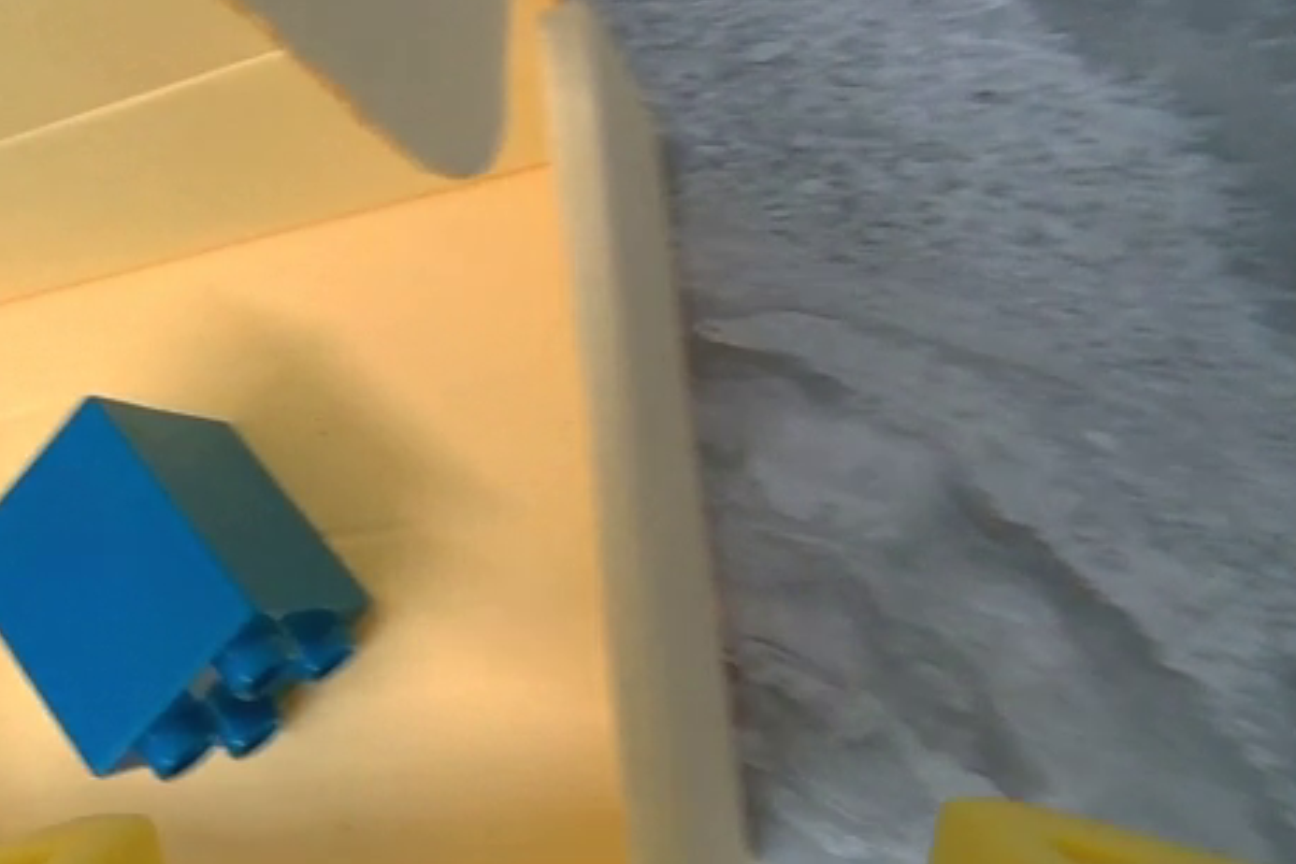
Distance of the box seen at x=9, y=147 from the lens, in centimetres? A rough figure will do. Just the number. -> 13
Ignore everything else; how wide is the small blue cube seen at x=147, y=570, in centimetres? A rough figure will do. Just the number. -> 4
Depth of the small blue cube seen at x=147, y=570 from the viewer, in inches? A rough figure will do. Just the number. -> 5
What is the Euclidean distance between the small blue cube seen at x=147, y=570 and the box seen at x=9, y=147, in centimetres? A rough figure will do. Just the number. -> 6
